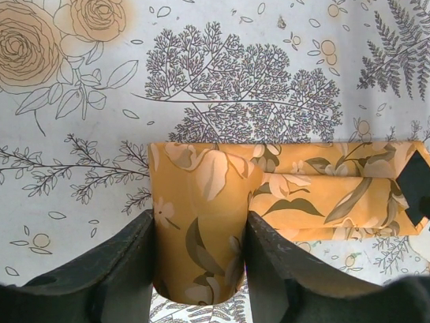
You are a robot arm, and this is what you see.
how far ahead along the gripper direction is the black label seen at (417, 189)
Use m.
0.071 m
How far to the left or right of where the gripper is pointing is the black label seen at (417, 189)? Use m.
right: 0.159 m
